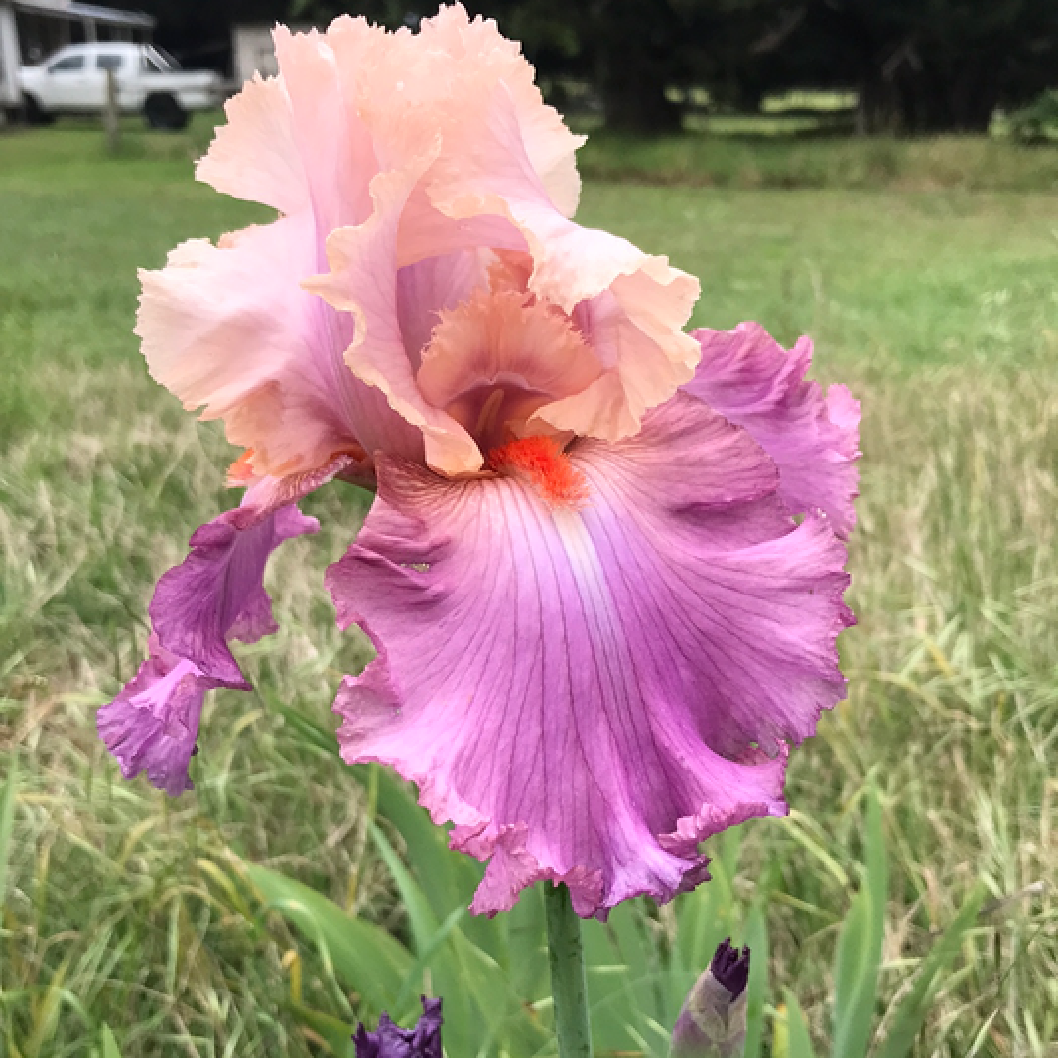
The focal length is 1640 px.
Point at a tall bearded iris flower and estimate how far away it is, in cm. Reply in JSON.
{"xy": [497, 475], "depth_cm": 30.7}
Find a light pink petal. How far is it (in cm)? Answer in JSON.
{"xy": [594, 654], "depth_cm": 27.8}
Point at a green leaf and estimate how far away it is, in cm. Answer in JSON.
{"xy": [340, 937], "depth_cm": 38.2}
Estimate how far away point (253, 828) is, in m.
0.514
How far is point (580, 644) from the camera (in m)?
0.277
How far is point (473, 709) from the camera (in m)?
0.272
